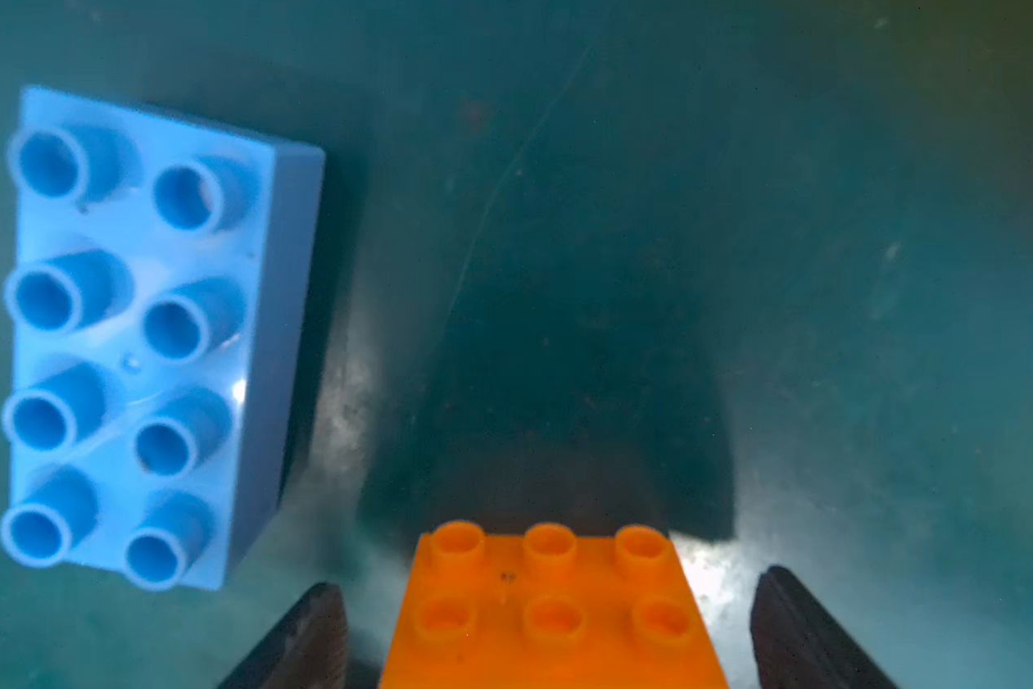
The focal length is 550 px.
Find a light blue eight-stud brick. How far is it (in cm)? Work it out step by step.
Position in the image: (138, 342)
Edge pixels: (108, 569), (172, 118)
Size in the image = √((172 − 108)² + (569 − 118)²) = 456 px
Real size ≈ 6.5 cm
Depth = focal length × real size ÷ size in the image = 550 × 6.5 ÷ 456 = 7.8 cm
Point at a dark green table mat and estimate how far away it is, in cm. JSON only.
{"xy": [697, 171], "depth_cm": 9.2}
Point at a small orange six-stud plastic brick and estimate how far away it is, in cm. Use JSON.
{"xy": [553, 623], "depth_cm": 8.3}
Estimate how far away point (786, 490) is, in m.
0.104
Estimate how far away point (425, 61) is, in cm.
8.8
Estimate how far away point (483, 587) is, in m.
0.089
